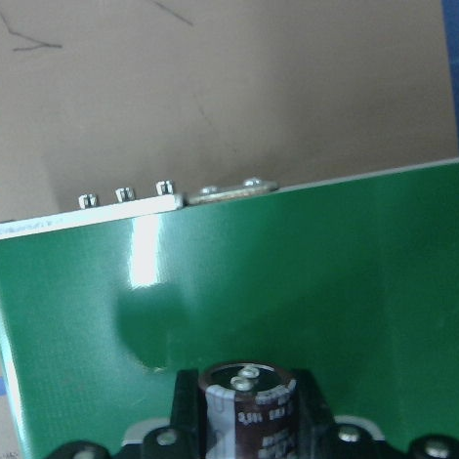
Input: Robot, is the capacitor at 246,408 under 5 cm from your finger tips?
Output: Yes
